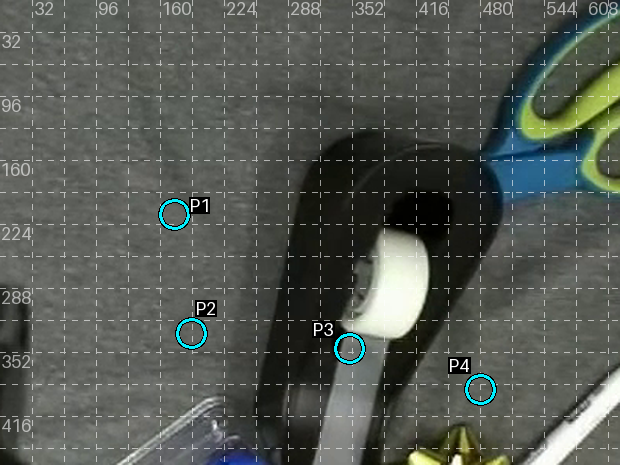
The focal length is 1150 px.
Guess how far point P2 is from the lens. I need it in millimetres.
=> The camera is 499 millimetres from point P2.
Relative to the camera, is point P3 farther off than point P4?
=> No
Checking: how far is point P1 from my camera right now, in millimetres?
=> It's 480 millimetres away.
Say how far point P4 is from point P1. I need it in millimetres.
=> I get 172 millimetres.
